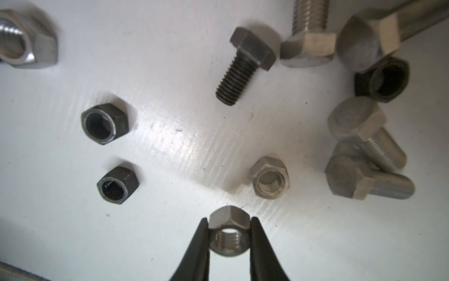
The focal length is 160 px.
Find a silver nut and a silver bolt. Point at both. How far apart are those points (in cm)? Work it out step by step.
Silver nut: pixel (229, 220), depth ≈ 8.5 cm
Silver bolt: pixel (357, 119), depth ≈ 8.3 cm
Offset in the image plane ≈ 8.5 cm
Depth offset = 8.5 - 8.3 = 0.2 cm
Total distance = sqrt(offset in the image plane^2 + depth offset^2) = sqrt(8.5^2 + 0.2^2) = 8.5 cm
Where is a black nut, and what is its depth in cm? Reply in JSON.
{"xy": [103, 119], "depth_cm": 9.6}
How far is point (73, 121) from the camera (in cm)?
10.3
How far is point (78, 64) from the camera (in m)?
0.093
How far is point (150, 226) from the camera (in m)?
0.127
